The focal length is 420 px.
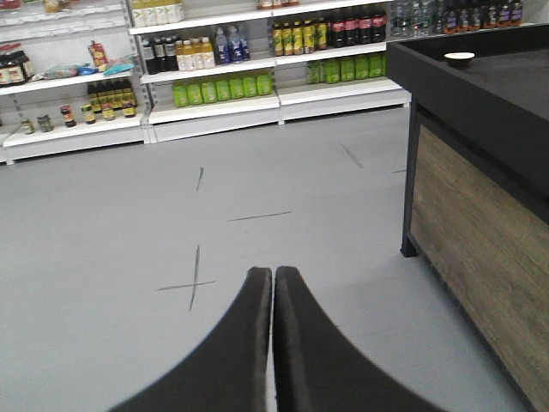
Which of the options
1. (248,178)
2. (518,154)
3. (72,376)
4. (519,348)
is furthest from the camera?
(248,178)

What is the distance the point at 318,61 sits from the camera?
3.151 metres

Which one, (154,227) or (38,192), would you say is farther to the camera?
(38,192)

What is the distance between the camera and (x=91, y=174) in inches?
101.95

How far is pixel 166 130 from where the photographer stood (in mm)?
2950

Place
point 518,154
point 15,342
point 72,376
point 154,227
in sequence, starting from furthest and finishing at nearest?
point 154,227
point 15,342
point 72,376
point 518,154

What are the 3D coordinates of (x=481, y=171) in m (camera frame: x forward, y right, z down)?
(0.981, 0.481, -0.050)

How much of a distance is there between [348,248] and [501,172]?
83.3cm

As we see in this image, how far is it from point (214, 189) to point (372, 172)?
0.835 m

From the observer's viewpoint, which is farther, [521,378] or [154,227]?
[154,227]

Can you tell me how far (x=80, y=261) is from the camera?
1.890 meters

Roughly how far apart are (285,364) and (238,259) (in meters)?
1.622

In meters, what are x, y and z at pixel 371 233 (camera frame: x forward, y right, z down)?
(1.741, 0.404, 0.165)

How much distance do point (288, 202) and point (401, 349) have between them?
3.101ft

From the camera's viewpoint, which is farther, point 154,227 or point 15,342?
point 154,227

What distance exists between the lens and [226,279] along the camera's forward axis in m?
1.586

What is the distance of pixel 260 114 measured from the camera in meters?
2.975

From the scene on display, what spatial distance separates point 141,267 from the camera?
170.9 cm

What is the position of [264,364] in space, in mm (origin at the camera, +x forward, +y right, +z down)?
(73, -1, 29)

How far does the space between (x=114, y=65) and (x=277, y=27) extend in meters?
1.130

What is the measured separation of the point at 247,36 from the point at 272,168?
122.9 centimetres

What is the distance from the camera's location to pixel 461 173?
1.085 m

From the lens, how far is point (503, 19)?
290.6 cm
